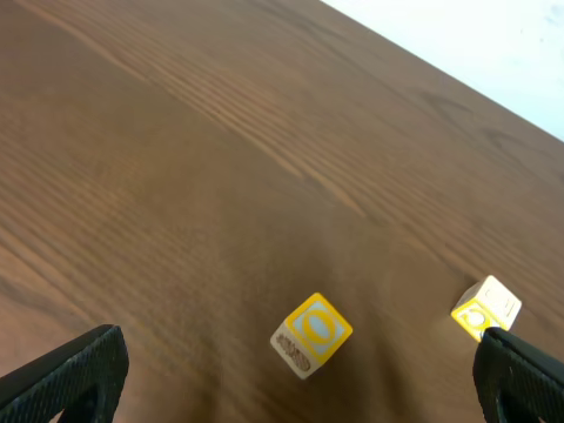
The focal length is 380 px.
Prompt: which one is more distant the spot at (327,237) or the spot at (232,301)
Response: spot at (327,237)

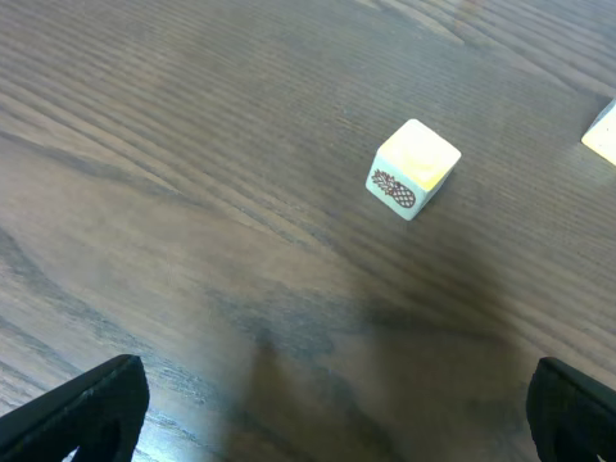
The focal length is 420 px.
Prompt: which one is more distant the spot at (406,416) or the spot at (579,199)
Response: spot at (579,199)

